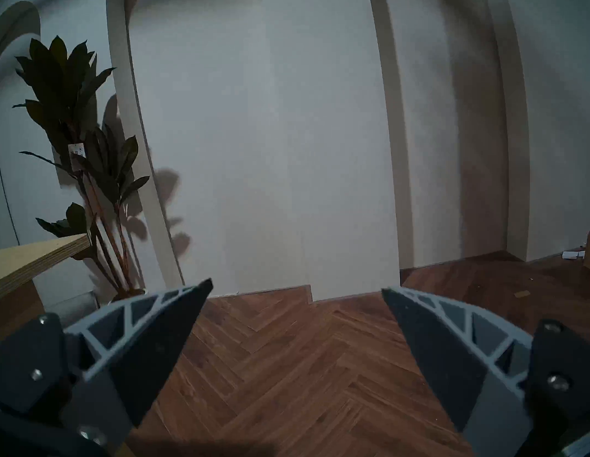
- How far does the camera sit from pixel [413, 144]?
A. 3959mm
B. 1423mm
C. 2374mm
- B
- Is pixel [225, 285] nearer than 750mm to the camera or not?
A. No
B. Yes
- A
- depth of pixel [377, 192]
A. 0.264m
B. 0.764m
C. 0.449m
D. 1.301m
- D
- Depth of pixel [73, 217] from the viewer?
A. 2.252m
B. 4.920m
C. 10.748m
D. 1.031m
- D
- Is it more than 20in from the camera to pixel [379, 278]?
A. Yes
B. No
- A
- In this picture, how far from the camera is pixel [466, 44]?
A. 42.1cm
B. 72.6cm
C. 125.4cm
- C
